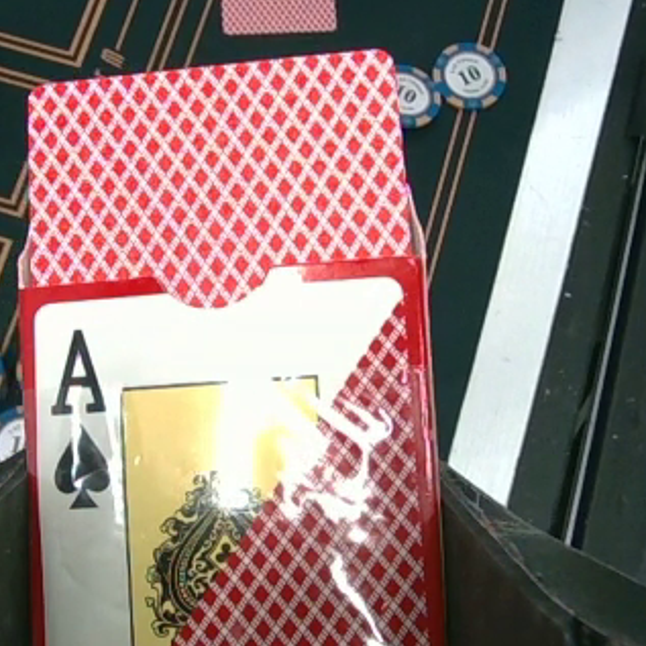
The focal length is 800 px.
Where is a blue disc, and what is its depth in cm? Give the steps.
Position in the image: (469, 76)
Edge pixels: (435, 76), (506, 76)
Apparent size = 506 - 435 = 71 px
True size: about 3.9 cm
Distance from the camera = focal length * true size / apparent size = 800 * 3.9 / 71 = 43.9 cm
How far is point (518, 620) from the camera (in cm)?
8.0
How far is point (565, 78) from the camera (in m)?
0.441
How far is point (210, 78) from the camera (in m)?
0.134
